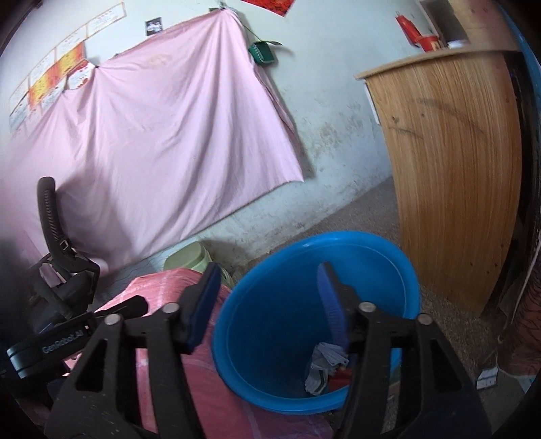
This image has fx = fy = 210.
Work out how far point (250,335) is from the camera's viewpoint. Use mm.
286
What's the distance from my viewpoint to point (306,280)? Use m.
0.354
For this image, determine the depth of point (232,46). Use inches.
32.8
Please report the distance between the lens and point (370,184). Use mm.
1397
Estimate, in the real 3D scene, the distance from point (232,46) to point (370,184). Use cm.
129.7
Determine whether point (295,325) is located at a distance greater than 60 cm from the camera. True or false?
False
